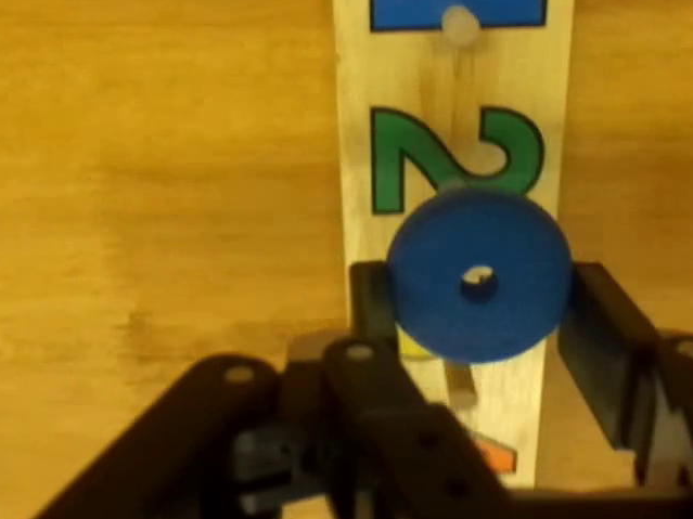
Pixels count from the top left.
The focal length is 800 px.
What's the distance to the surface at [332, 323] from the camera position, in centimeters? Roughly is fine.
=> 23 cm
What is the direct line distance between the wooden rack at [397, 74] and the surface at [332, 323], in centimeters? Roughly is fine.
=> 7 cm
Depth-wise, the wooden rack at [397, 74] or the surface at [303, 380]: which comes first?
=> the surface at [303, 380]
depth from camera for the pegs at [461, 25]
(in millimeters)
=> 183 mm
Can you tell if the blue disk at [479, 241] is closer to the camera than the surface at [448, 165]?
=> yes
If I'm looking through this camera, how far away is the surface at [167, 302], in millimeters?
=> 224 mm
